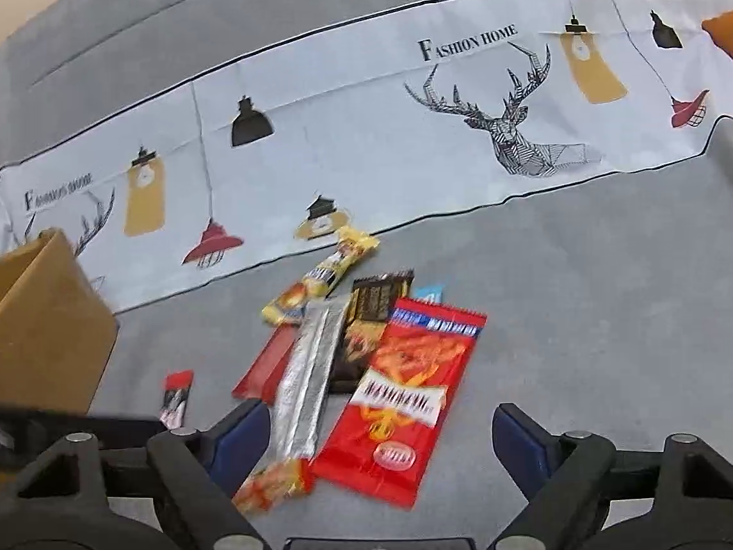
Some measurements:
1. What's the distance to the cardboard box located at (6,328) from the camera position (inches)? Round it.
11 in
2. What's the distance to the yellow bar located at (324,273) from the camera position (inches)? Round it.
16 in
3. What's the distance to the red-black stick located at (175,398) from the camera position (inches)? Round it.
14 in
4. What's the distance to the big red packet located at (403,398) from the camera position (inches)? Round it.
11 in
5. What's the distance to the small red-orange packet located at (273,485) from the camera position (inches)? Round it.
10 in
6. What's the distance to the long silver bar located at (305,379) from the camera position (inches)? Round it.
12 in
